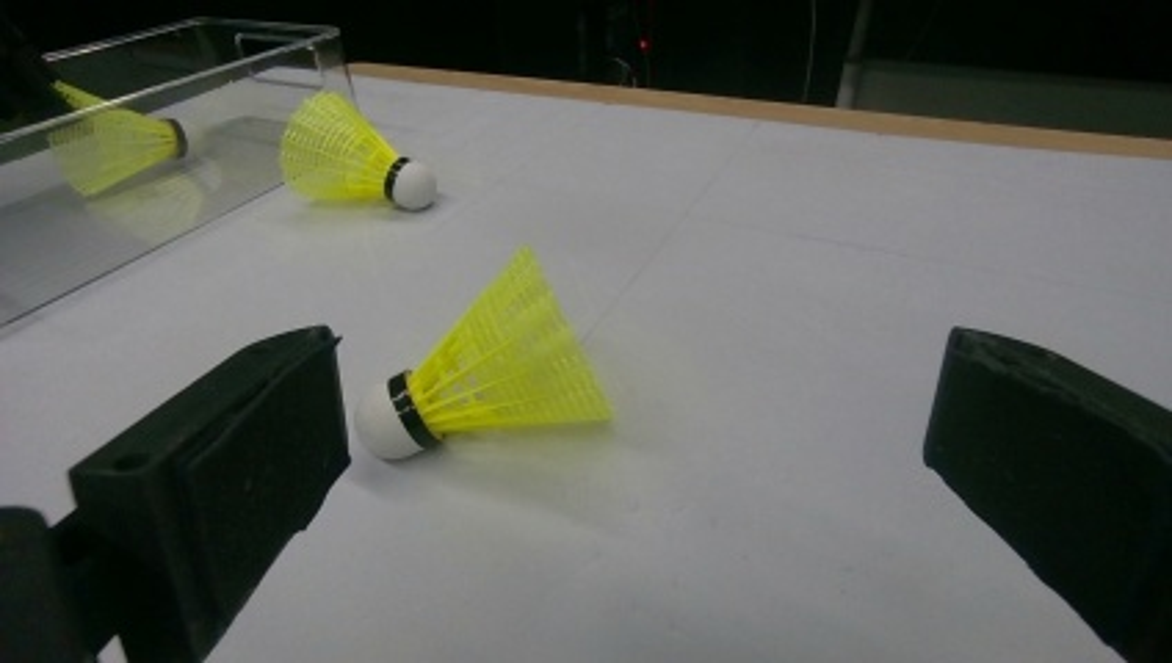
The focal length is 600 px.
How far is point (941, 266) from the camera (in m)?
0.276
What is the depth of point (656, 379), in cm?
22.7
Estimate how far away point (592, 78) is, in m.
1.707
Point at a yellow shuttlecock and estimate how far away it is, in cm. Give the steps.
Location: (109, 145)
Opposite edges: (95, 192), (124, 109)
Apparent size = √((124 − 95)² + (192 − 109)²) = 88 px
Physical size ≈ 4.3 cm
Distance = focal length × physical size ÷ apparent size = 600 × 4.3 ÷ 88 = 29.3 cm
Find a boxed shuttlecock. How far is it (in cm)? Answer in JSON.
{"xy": [145, 114], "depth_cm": 29.6}
